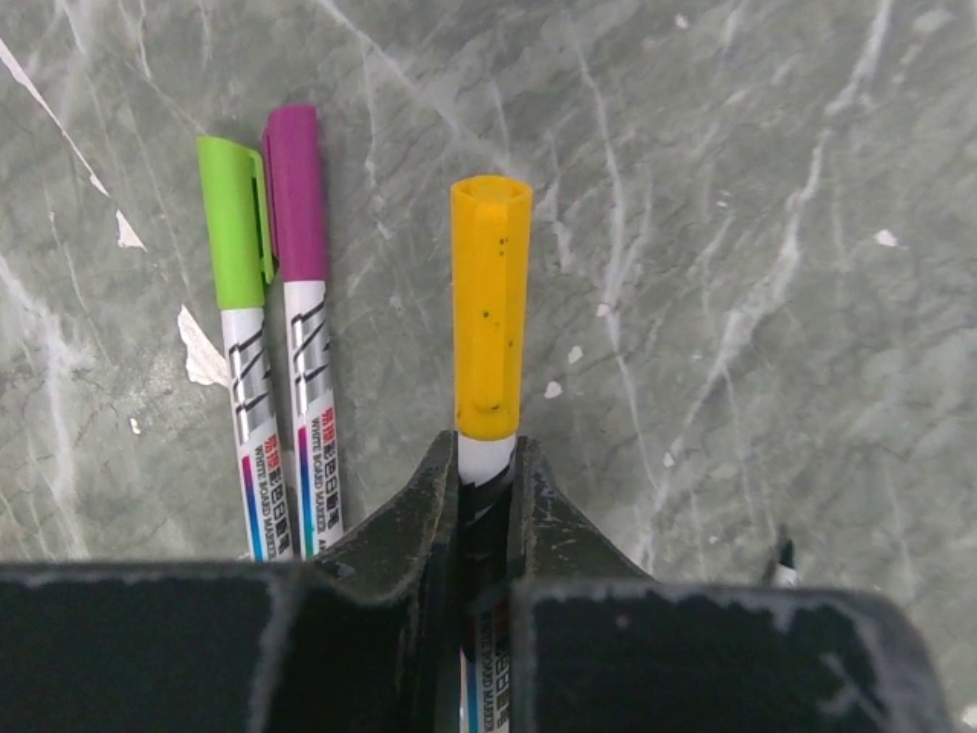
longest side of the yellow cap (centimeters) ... 4
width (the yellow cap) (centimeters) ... 1
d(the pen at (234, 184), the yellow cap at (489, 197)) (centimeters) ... 10
